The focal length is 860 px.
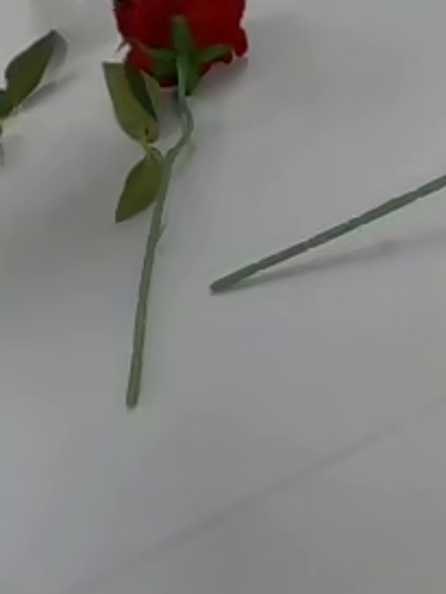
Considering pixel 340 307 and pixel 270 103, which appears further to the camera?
pixel 270 103

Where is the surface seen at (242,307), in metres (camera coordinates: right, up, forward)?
(0.011, -0.005, 0.482)

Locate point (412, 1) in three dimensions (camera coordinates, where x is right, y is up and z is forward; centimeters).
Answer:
(12.9, 20.0, 55.7)

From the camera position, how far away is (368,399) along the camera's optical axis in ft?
1.378

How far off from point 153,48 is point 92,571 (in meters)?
0.326

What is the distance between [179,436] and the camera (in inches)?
17.97

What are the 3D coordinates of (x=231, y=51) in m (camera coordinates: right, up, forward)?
(0.006, 0.174, 0.589)

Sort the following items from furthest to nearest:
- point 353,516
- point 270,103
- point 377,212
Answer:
point 270,103
point 377,212
point 353,516

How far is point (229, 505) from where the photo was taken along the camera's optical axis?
0.424m

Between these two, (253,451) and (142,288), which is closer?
(253,451)

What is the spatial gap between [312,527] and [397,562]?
0.042 metres

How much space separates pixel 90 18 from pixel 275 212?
1.071 feet

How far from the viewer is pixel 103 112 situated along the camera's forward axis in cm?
64.0

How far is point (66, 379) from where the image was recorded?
51.2cm

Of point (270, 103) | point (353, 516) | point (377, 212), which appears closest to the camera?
point (353, 516)

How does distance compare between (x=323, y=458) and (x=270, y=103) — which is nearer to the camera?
(x=323, y=458)

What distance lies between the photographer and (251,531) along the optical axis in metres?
0.413

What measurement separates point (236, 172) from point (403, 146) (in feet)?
0.359

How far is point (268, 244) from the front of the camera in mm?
498

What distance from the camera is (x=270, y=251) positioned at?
49.5 centimetres

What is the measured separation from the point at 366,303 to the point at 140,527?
157 millimetres

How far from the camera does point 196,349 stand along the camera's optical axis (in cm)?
48.1

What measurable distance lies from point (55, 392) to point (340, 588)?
0.206 metres
